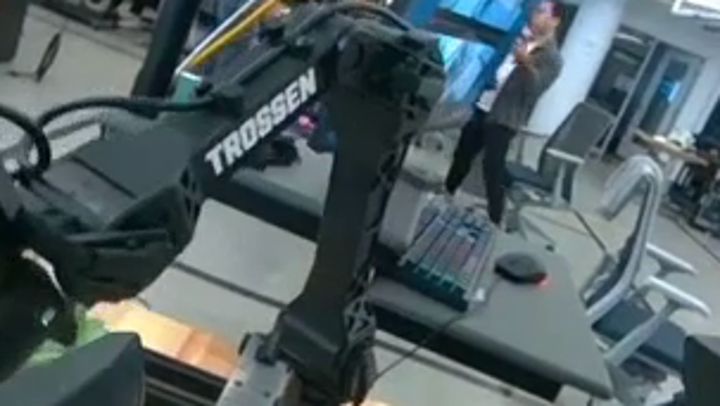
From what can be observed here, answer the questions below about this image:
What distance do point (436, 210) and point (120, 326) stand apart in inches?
26.09

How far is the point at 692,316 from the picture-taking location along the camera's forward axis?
9.827ft

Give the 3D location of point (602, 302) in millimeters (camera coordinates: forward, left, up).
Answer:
(2784, -873, -362)

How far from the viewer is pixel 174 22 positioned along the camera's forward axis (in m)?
1.03

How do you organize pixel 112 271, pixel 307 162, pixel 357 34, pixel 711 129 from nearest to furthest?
pixel 112 271, pixel 357 34, pixel 307 162, pixel 711 129

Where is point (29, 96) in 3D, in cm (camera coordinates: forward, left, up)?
(382.1, 165.3, 53.2)

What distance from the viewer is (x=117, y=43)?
529.1 centimetres

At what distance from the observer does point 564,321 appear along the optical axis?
1174mm

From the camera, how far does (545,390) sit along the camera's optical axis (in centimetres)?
100.7

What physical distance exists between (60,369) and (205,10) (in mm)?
1087

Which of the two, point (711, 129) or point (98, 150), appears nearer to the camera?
point (98, 150)

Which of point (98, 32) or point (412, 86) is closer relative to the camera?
point (412, 86)

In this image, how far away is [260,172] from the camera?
40.70 inches

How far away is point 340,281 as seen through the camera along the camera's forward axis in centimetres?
63.4

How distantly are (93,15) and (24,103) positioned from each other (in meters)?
1.72

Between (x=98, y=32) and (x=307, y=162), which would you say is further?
(x=98, y=32)

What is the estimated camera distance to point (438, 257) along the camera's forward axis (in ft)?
3.70

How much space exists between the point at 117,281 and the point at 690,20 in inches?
191.23

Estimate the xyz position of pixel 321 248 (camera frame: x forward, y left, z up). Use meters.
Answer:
(0.630, 0.032, -0.037)

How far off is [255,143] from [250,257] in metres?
2.78

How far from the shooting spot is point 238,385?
29.50 inches

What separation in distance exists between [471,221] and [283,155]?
439 millimetres

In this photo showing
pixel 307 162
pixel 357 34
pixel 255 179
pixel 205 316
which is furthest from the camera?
pixel 205 316
